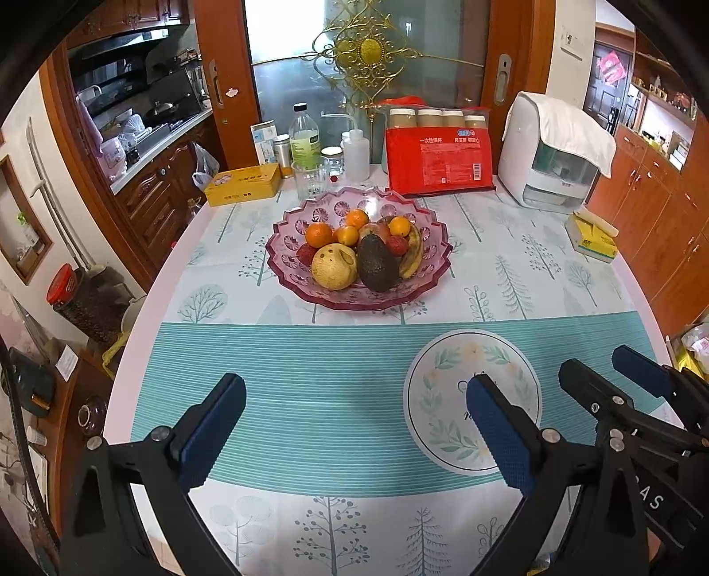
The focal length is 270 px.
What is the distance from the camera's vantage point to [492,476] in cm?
24.7

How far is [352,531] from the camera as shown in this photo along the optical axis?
0.727 feet

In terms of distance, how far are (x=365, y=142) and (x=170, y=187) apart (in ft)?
4.490

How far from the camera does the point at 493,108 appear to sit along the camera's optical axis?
0.528 metres

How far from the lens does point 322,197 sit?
18.45 inches

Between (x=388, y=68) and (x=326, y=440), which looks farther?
(x=388, y=68)

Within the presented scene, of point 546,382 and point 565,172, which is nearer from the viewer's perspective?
point 546,382

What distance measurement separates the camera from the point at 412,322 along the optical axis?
38.4cm

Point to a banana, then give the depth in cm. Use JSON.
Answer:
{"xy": [412, 255], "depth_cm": 39.1}

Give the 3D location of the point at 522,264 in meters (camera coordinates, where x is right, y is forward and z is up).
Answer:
(0.327, 0.451, 0.070)

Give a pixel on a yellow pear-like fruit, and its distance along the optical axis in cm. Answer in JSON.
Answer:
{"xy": [333, 267], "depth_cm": 36.6}

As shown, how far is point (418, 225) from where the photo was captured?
44.4 centimetres

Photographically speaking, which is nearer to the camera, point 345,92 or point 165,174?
point 345,92

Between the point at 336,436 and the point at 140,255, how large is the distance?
1.311 m

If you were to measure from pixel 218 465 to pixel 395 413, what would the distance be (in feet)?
0.771

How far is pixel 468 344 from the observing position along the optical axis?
14.15 inches

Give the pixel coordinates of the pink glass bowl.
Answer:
[359,284]

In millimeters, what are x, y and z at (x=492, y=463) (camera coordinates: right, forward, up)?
(170, 258, -199)

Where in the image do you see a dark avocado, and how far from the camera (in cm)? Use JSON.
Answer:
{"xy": [377, 264], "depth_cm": 36.6}

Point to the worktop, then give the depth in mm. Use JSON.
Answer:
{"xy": [510, 275], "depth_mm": 434}

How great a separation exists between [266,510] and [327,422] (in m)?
0.138

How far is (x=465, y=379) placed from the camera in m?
0.328
